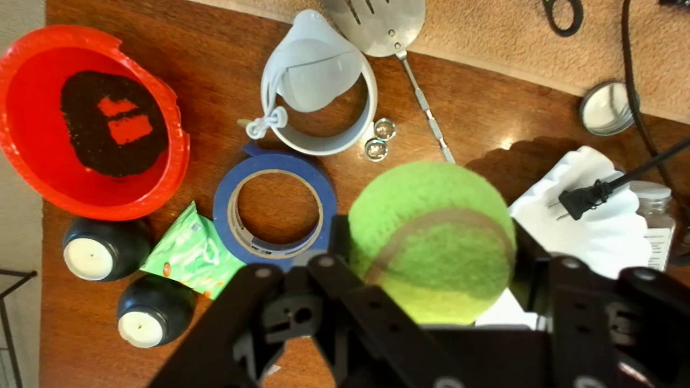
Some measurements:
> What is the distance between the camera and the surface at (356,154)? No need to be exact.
about 0.35 m
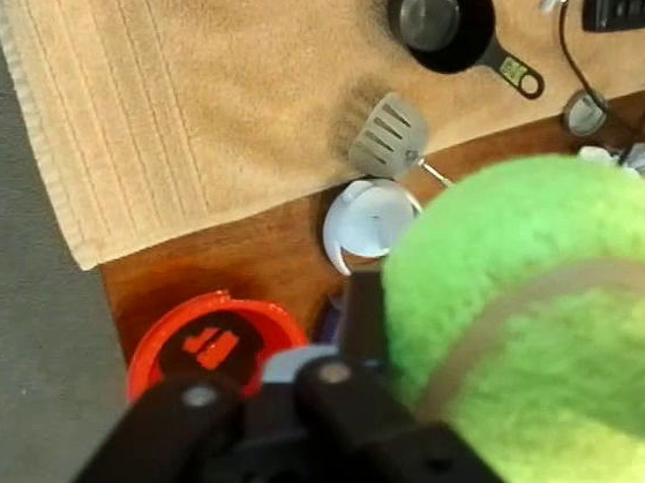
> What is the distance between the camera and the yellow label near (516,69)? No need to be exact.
about 0.70 m
